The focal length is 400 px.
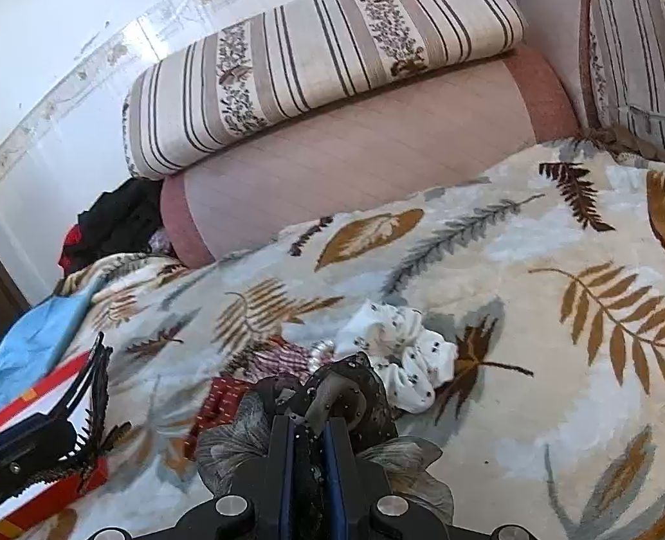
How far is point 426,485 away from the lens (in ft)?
0.41

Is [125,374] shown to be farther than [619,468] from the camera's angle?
Yes

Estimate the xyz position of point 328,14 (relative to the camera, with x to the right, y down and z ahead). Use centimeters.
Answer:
(0.3, -45.7, 59.7)

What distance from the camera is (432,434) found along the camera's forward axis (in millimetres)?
229

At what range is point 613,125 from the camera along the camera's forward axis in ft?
1.54

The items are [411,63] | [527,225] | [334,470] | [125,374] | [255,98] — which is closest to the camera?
[334,470]

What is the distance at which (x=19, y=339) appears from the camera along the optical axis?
68.8 centimetres

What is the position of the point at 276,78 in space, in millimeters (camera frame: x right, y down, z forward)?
(-84, -311, 581)

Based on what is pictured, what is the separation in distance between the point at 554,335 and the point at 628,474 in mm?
123

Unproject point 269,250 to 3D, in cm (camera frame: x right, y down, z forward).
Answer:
(-9.8, -3.1, 61.6)

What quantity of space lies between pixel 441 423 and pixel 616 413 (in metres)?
0.12

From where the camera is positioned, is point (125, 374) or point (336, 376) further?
point (125, 374)

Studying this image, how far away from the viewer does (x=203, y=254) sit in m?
0.73

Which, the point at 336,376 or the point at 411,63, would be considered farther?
the point at 411,63

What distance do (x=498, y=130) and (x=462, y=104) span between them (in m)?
0.07

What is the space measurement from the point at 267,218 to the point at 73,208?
30.64 inches

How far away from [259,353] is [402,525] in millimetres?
274

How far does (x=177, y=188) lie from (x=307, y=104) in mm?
314

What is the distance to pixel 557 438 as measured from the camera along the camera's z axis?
18.5 cm

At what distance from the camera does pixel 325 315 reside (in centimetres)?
38.8

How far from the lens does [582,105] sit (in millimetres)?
545

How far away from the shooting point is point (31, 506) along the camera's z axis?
238 millimetres

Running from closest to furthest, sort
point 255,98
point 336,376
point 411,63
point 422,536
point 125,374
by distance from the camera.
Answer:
1. point 422,536
2. point 336,376
3. point 125,374
4. point 411,63
5. point 255,98
